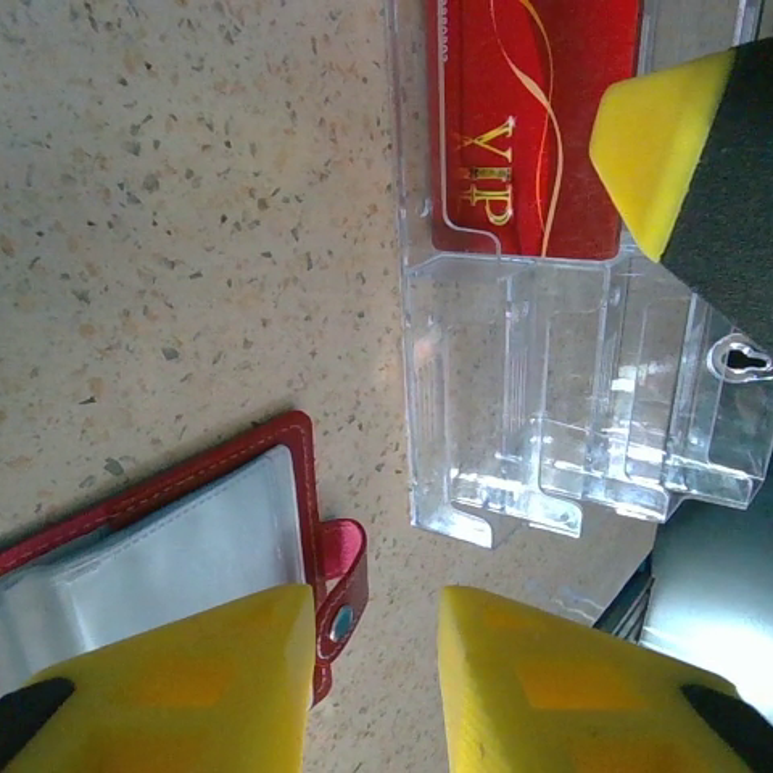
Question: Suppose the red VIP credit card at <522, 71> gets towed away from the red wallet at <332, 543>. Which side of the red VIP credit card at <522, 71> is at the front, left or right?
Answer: right

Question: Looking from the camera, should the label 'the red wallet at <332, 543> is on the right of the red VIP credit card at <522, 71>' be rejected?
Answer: yes

